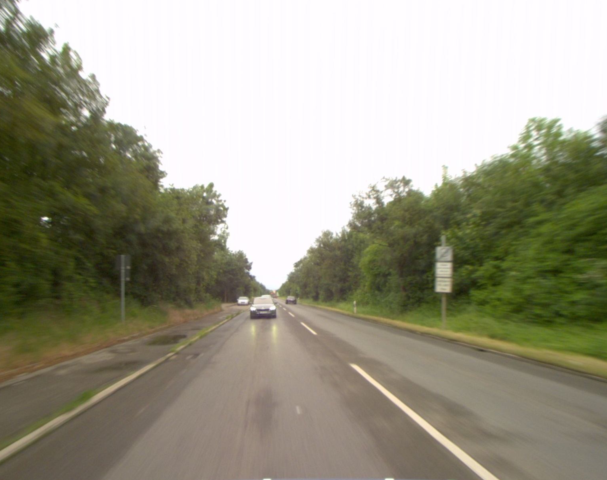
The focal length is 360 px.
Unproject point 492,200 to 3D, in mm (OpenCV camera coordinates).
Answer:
(8739, -1690, 18618)

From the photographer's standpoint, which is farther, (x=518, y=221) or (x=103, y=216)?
(x=518, y=221)

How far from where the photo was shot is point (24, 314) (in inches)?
354

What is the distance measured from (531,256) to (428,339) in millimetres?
5043

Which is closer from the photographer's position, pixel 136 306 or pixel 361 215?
pixel 136 306

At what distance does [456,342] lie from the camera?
12006 mm

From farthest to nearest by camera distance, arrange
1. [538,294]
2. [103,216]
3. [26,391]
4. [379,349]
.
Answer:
[538,294]
[103,216]
[379,349]
[26,391]

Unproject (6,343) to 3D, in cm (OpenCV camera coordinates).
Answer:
(-639, 217, 691)

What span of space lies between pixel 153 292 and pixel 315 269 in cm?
3834

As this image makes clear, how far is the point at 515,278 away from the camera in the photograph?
15677 mm

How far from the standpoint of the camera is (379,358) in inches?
361

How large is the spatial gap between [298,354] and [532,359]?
5.60 metres

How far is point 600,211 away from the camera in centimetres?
1300

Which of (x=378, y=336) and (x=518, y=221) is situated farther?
(x=518, y=221)

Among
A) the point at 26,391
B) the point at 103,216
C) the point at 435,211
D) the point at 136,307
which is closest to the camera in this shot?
the point at 26,391

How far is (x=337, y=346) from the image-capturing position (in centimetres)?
1120

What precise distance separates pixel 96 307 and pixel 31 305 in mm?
4534

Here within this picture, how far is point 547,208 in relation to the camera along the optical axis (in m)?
18.1

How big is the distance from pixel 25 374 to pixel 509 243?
61.1 ft

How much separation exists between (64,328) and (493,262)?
60.0 feet

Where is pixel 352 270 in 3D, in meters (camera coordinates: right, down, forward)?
(5.53, 3.80, 43.54)

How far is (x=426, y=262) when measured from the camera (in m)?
24.8

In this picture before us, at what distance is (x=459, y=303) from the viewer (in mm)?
20723
